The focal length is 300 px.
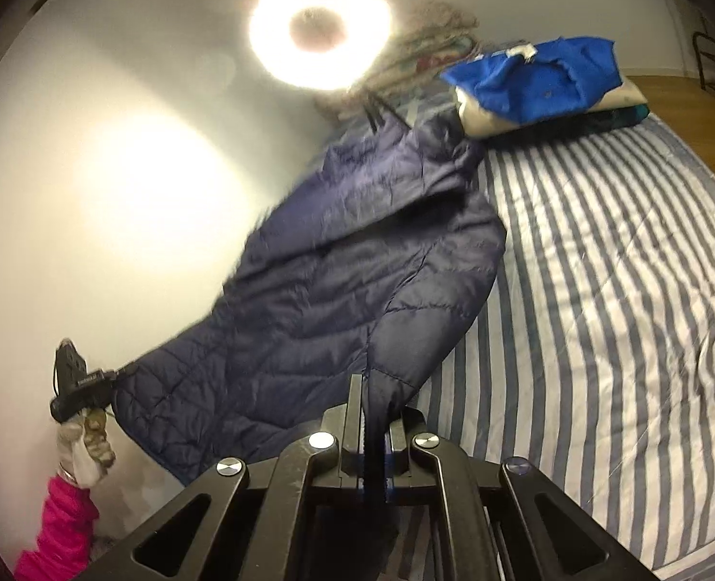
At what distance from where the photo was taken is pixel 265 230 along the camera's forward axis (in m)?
0.663

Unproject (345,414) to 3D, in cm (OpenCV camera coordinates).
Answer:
(-0.4, 4.2, 9.4)

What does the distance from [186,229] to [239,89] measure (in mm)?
782

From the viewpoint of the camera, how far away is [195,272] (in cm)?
63.6

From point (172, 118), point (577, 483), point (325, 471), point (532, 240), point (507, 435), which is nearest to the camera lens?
point (325, 471)

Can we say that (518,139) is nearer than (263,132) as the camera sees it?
Yes

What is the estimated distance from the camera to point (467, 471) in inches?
2.41

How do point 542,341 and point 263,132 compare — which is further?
point 263,132

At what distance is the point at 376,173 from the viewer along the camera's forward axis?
48.7 centimetres

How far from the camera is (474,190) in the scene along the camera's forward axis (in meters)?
0.309

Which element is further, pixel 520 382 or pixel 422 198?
pixel 422 198

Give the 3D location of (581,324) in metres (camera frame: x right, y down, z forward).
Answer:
(0.178, 0.026, 0.185)

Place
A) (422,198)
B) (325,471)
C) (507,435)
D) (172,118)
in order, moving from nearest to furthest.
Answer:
1. (325,471)
2. (507,435)
3. (422,198)
4. (172,118)

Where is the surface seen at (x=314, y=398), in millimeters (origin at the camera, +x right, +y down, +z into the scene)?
(-41, 102, 264)

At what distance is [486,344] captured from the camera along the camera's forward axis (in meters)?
0.233

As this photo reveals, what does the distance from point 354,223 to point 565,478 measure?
397mm

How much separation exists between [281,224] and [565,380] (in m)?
0.597

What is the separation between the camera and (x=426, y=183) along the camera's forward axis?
39.2 cm

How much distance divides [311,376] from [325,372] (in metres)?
0.017

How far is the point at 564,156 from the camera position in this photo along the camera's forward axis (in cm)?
29.7

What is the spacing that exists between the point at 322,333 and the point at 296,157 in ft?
3.380

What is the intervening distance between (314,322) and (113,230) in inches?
21.26

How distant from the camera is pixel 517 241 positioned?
271 mm
